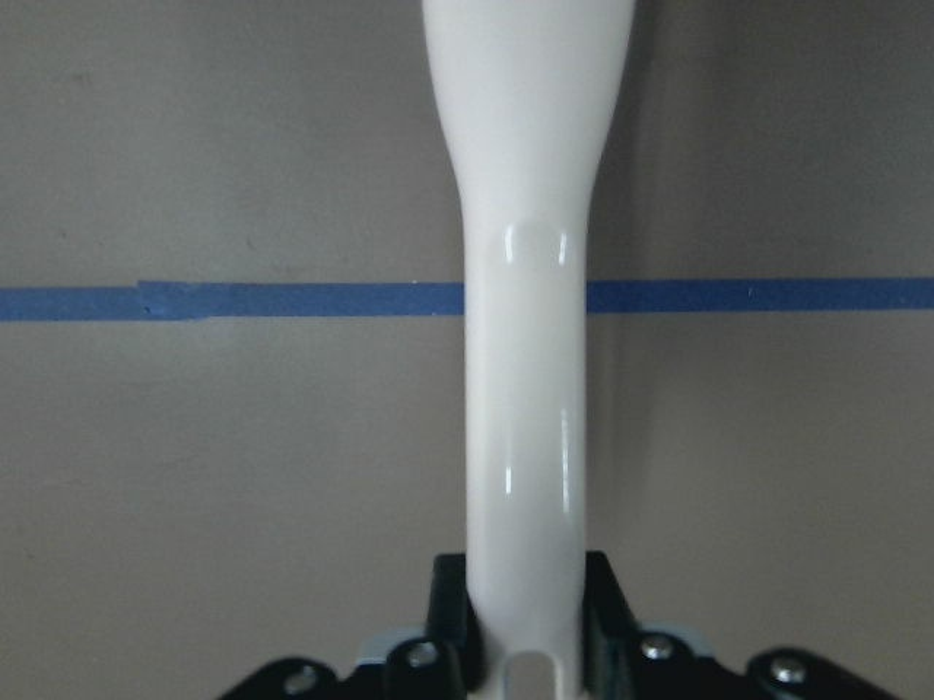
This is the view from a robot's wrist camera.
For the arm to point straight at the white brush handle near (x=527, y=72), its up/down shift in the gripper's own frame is 11 centimetres up.
